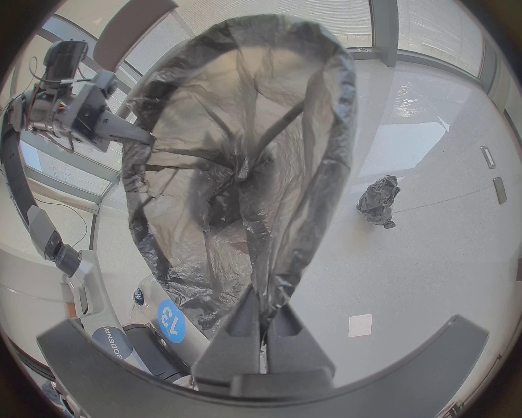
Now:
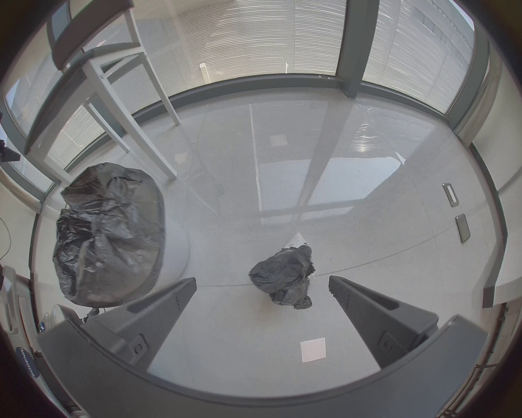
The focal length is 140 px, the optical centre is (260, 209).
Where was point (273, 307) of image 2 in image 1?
[362, 238]
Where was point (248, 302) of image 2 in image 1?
[343, 237]
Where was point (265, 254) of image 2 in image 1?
[351, 198]
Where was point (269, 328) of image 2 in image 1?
[360, 256]
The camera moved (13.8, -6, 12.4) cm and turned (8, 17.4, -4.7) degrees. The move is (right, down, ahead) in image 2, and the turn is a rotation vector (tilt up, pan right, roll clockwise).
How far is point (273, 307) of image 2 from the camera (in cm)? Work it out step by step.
Match in image 1: (362, 238)
Lens distortion: too large to triangulate
Depth by eye ≈ 26.6 cm
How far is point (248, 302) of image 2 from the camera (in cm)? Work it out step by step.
Match in image 1: (343, 237)
Lens distortion: too large to triangulate
Depth by eye ≈ 27.5 cm
